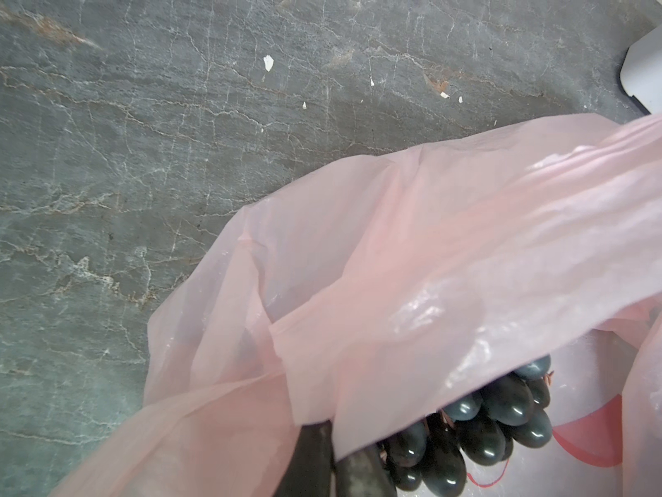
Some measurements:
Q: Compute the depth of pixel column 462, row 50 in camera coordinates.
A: Estimated at 21.6 cm.
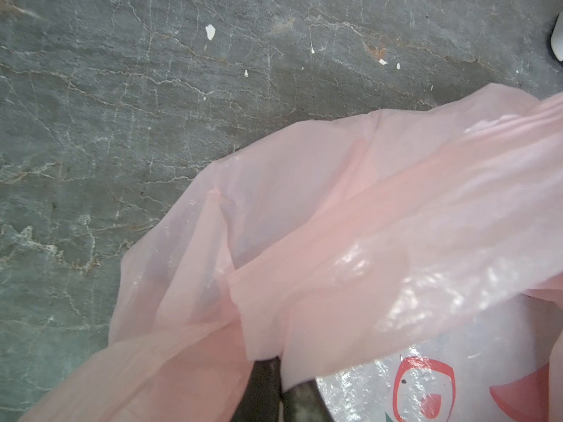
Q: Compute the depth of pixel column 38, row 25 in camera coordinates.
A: Estimated at 13.0 cm.
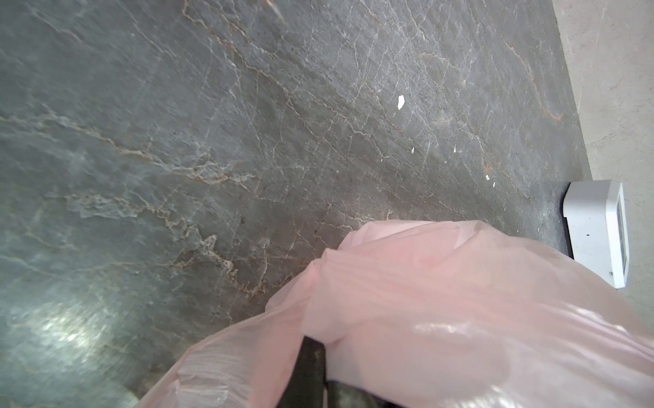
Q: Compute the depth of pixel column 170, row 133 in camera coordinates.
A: Estimated at 9.8 cm.
